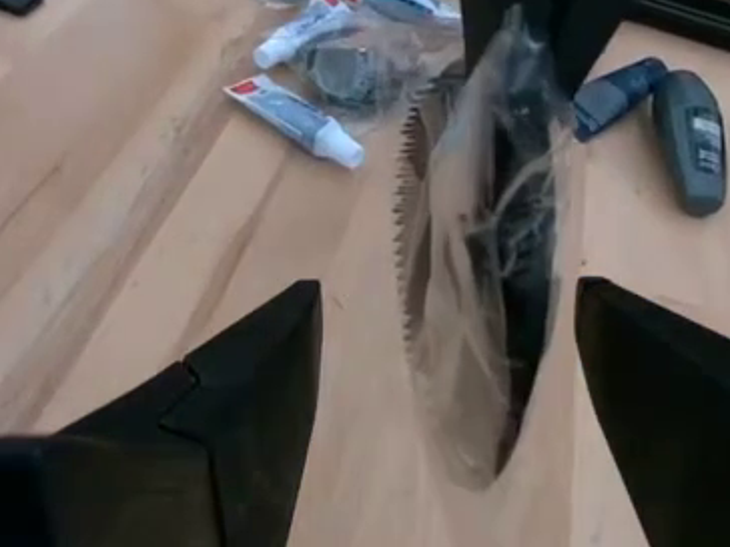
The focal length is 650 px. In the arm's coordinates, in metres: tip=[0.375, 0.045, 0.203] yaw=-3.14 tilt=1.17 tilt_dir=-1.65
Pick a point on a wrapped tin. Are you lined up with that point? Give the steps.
Wrapped tin: pixel (480, 263)
Spot straight below the gripper: (447, 303)
Error right in the picture ~ 0.001 m
Error up in the picture ~ -0.004 m
Picture right, in the arm's axes = (cos(yaw), sin(yaw)) = (cos(-3.14), sin(-3.14)) = (-1.000, -0.002)
Picture up, in the arm's axes = (-sin(yaw), cos(yaw)) = (0.002, -1.000)
Move = error right * picture right + error up * picture up = 0.001 * (-1.000, -0.002) + (-0.004) * (0.002, -1.000) = (-0.001, 0.004) m
New position = tip + move = (0.375, 0.045) + (-0.001, 0.004) = (0.374, 0.049) m
Length of the move = sqrt((-0.001)**2 + 0.004**2) = 0.004 m
Lined up (within 0.02 m)? 0.004 < 0.02, so yes
